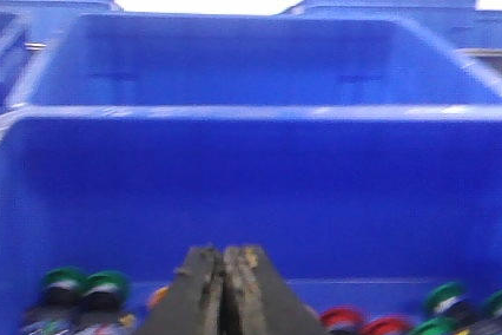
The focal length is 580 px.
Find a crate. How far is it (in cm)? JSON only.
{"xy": [127, 58], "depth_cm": 70.8}
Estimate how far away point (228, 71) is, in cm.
71.9
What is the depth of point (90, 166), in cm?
43.9
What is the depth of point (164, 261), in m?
0.48
